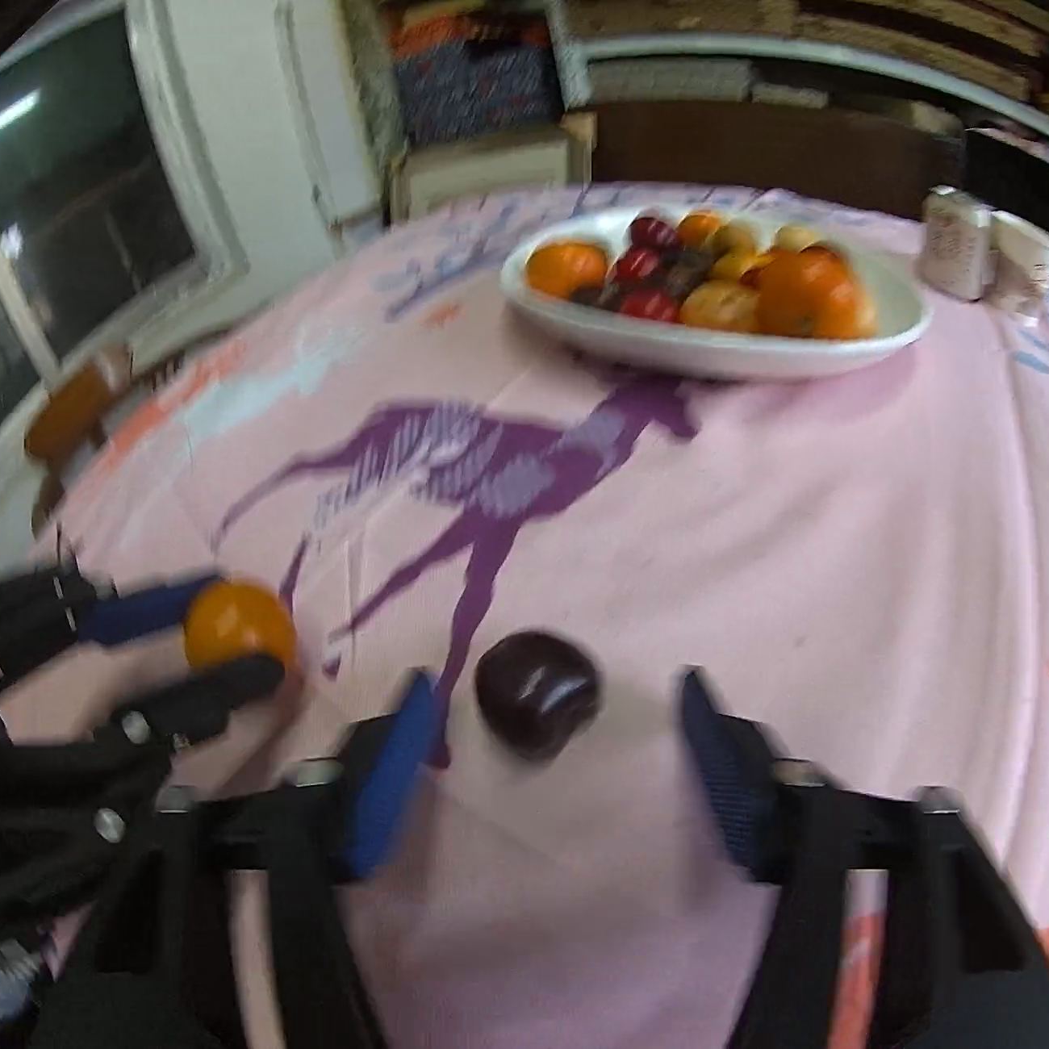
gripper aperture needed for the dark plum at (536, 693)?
Around 3.1 cm across.
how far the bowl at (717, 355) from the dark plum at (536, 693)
It's about 14.5 cm.
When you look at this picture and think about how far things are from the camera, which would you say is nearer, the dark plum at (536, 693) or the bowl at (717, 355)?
The dark plum is in front.
